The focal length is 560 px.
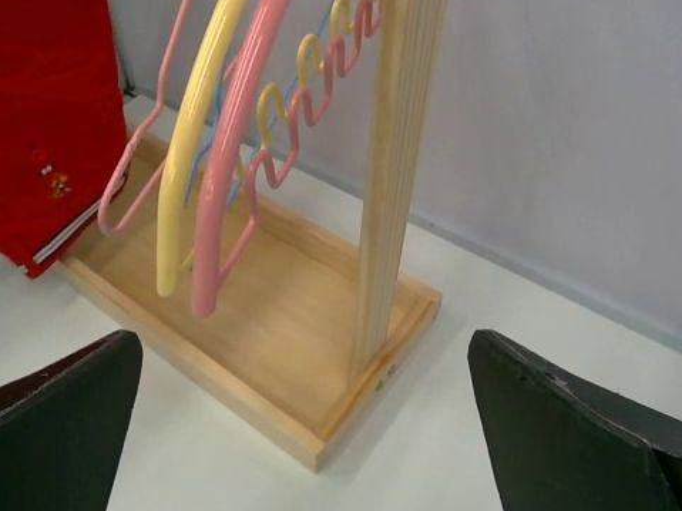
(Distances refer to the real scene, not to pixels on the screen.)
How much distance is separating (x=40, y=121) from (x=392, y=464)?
19.73 inches

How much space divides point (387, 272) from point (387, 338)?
151 millimetres

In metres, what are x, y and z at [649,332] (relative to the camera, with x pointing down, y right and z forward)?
(0.094, 0.377, 0.691)

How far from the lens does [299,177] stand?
0.85 meters

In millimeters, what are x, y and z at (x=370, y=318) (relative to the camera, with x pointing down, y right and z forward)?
(57, 27, 506)

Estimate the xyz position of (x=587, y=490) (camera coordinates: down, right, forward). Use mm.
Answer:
(37, 39, 88)

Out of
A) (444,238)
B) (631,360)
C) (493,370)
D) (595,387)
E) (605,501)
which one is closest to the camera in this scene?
(605,501)

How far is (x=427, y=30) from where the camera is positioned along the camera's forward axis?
31.6 centimetres

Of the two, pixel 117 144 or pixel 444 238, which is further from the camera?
pixel 444 238

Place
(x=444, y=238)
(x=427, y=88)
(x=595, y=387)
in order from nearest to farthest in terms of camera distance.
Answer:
(x=595, y=387) < (x=427, y=88) < (x=444, y=238)

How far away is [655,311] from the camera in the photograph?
690 mm

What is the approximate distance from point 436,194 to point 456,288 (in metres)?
0.14

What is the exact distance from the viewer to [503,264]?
0.75m

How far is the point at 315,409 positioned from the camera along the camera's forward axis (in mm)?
593

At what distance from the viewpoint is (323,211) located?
802 millimetres

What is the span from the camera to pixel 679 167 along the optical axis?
57.1 cm

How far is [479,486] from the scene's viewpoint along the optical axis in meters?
0.55

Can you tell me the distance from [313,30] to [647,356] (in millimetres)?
569

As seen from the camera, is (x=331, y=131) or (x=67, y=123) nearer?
(x=67, y=123)

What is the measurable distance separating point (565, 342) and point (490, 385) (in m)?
0.59

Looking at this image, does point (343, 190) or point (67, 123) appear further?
point (343, 190)

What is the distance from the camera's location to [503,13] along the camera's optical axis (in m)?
0.57

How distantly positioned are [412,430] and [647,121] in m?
0.39
